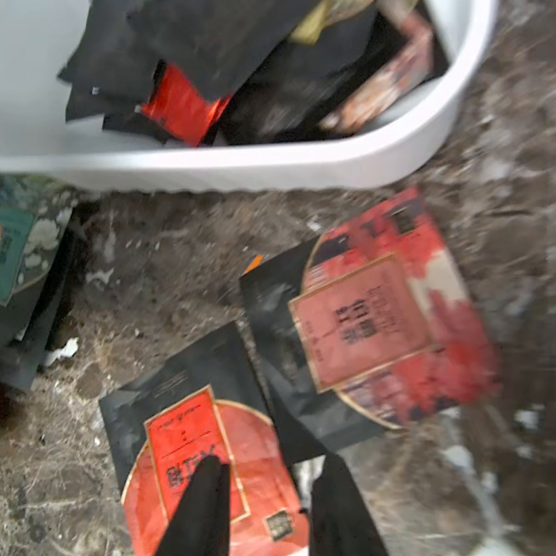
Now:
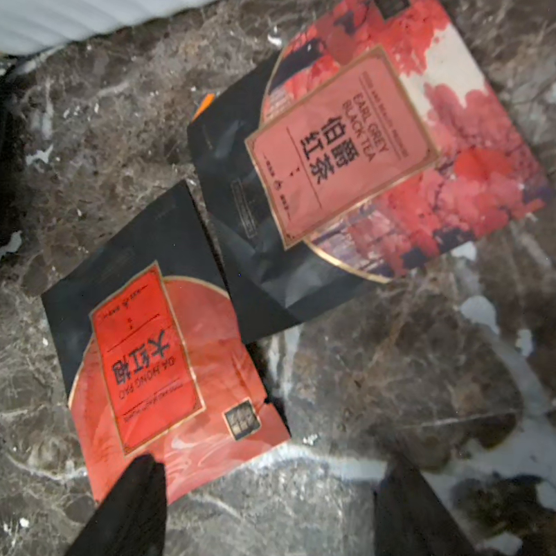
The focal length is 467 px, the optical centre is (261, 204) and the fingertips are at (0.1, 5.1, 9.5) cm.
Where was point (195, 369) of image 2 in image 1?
[241, 480]
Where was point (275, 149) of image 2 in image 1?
[314, 314]
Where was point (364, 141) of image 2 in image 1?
[382, 322]
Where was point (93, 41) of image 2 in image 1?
[157, 190]
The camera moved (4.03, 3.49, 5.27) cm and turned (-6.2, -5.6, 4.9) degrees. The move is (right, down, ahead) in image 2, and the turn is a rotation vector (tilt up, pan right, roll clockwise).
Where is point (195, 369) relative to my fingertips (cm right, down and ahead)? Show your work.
Same point in image 1: (241, 480)
Lens distortion: small
Corrected for the turn = (241, 480) rotated by (6.2, 5.6, -4.9) degrees = (307, 415)
Disparity in x = 307 - 195 = 112 px
Pixels from centre = 307 - 261 = 46 px
Depth = (focal length * move right - pixels from centre * move ahead) / disparity = (467 * 4.03 - 46 * 5.27) / 112 = (1882.01 - 242.42) / 112 = 1639.59 / 112 = 14.6 cm
Right of the camera ~ -2.1 cm
Down from the camera ~ 4.8 cm
From the fingertips = (right, down, depth) - fingertips = (-2.1, 4.8, 14.6) - (0.1, 5.1, 9.5) = (-2.2, -0.3, 5.1) cm
Between the fingers? no
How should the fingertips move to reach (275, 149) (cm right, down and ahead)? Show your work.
Same point in image 1: (314, 314)
Lens distortion: small, but non-square pixels can throw off triangulation
Depth ~ 14.9 cm
Right of the camera ~ 0.5 cm
Down from the camera ~ -1.6 cm
From the fingertips = (right, down, depth) - fingertips = (0.5, -1.6, 14.9) - (0.1, 5.1, 9.5) = (0.4, -6.7, 5.4) cm
Between the fingers? no
